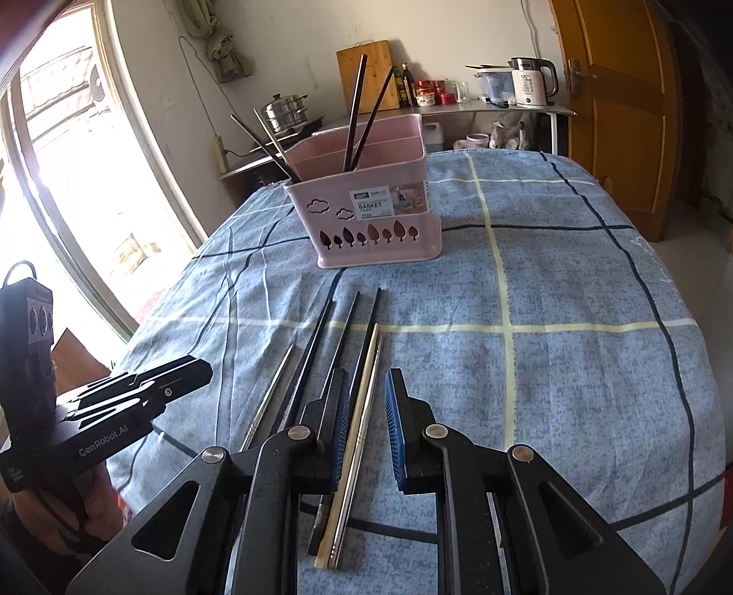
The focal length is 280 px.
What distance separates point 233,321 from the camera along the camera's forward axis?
0.306m

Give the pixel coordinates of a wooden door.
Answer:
[614,105]

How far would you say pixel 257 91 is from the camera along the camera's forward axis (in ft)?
4.373

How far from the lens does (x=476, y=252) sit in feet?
0.911

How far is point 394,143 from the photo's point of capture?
251 millimetres

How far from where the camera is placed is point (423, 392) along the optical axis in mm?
190

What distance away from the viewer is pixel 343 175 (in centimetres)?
24.3

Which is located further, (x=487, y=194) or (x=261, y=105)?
(x=261, y=105)

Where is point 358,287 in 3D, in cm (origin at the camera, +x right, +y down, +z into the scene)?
(-0.6, -2.0, 28.7)

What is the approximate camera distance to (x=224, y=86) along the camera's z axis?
1.214 metres

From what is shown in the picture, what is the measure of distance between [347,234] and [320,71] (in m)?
1.633

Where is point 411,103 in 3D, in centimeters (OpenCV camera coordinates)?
(25.3, -111.8, 123.8)

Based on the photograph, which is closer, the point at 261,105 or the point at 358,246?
the point at 358,246

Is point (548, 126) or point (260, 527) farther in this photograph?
point (548, 126)

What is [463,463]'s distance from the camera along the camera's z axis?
6.3cm

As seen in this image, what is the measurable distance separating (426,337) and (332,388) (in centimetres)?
13.5

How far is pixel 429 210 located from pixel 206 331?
0.956 ft

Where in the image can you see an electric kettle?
(533,81)

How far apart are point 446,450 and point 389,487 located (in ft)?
0.354
